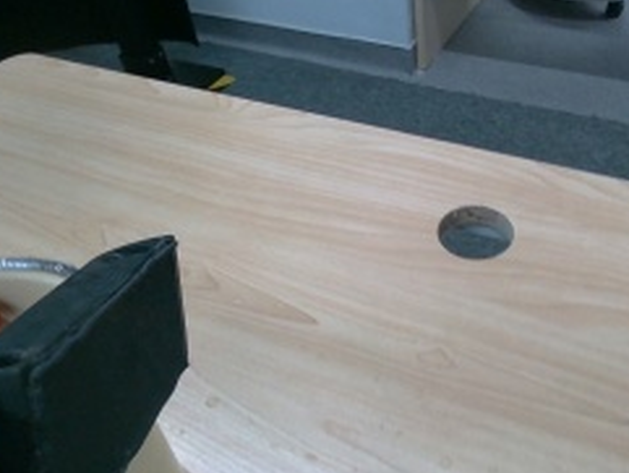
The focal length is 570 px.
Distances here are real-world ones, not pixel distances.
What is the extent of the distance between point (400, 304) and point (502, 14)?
1.75 meters

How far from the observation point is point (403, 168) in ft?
1.38

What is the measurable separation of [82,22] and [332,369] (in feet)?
5.65

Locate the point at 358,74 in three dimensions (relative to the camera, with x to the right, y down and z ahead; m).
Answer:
(0.136, -0.482, 1.675)

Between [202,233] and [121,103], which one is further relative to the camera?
[121,103]

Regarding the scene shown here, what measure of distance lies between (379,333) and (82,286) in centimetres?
26.0

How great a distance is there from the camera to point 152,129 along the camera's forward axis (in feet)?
1.67

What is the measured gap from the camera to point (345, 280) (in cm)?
35.6

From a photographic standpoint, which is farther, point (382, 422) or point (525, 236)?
point (525, 236)

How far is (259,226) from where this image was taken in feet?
1.32

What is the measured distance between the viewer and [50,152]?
50.8 centimetres

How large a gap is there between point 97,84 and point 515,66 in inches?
51.98

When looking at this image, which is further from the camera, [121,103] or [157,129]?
[121,103]

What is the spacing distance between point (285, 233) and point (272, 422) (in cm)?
13.5

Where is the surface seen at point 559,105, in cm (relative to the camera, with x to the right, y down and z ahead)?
(64.8, -34.5, 141.9)

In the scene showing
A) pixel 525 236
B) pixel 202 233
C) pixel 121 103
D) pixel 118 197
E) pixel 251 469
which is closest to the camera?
pixel 251 469

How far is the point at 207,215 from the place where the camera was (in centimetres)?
42.0

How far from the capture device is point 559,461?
0.844 ft

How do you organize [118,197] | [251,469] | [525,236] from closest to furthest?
[251,469]
[525,236]
[118,197]

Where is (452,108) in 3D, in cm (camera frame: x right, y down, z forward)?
(37.4, -34.5, 148.8)

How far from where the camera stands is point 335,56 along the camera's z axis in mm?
1748

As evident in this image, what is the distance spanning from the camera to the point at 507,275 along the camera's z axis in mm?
336

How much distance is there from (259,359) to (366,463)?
0.09 metres
